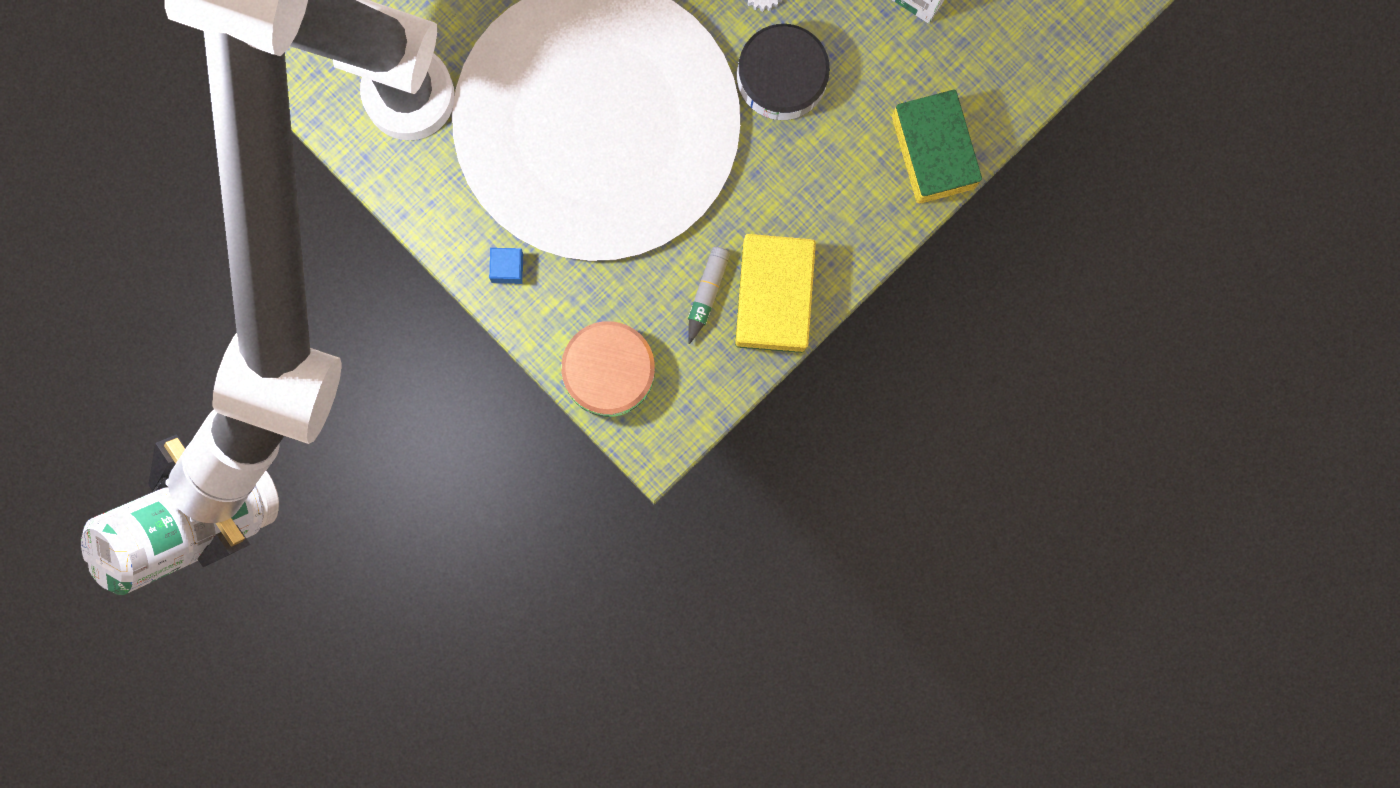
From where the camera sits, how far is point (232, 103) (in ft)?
3.86

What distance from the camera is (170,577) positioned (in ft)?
7.59

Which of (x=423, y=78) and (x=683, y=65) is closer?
(x=423, y=78)

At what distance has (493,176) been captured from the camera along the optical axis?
1736mm

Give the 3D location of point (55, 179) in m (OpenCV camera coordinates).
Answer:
(-0.815, -0.271, 2.365)

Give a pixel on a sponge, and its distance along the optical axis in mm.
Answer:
[775, 293], 1704 mm

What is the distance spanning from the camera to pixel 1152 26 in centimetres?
242.7

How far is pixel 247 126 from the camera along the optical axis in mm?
1186

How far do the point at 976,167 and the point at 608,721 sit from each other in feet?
3.03

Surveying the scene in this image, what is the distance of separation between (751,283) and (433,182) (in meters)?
0.31

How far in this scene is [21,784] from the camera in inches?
89.84

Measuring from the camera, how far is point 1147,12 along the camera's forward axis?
1.78m

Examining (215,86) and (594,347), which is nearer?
(215,86)

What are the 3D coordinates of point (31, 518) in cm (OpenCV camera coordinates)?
(-82.8, 15.4, 231.8)

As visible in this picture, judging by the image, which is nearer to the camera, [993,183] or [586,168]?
[586,168]

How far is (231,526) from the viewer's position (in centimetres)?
141.4

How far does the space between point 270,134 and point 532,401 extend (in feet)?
3.85

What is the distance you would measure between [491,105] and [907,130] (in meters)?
0.39
